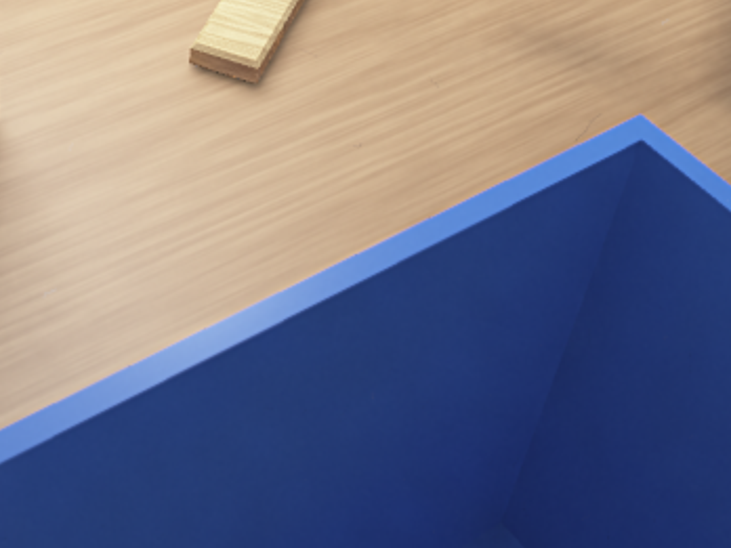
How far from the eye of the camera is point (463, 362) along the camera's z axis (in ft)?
1.300

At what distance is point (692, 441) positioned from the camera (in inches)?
16.11

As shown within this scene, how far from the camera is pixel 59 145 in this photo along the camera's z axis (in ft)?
1.946

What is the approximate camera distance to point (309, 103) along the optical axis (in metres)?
0.631
